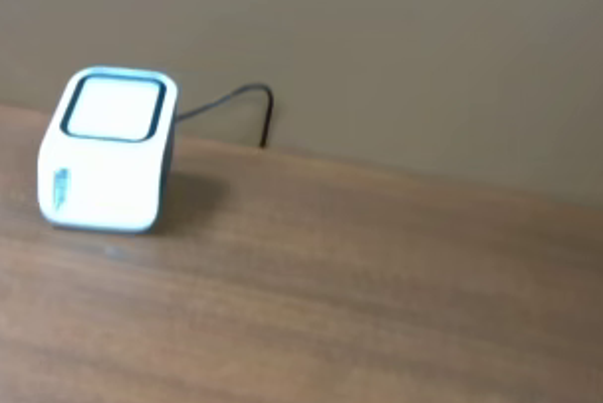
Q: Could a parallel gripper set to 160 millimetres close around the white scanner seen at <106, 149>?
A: Yep.
